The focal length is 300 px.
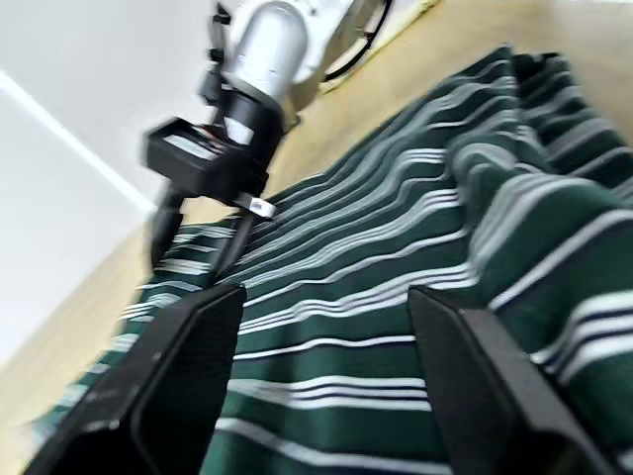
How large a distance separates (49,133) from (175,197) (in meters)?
0.81

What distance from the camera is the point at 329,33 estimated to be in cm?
19.5

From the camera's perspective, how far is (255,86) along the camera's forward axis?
19.9 centimetres

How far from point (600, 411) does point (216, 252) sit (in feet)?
0.82

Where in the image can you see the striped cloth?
(396, 296)

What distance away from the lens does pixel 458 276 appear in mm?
116

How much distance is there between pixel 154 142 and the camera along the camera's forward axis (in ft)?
0.64

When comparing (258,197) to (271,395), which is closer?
(271,395)

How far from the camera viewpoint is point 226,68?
0.659ft

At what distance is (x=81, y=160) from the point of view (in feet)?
2.58

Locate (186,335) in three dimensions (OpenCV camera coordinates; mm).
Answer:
(-29, 17, 64)

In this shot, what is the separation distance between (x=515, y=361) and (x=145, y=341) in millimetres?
74

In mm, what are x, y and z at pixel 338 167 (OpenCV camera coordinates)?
(15, -80, 265)

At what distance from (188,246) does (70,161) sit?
0.76 m

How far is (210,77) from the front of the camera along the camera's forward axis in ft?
0.70

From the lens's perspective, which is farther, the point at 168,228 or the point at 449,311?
the point at 168,228

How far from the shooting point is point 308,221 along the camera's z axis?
0.24 meters

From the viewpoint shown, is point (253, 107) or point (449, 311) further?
point (253, 107)
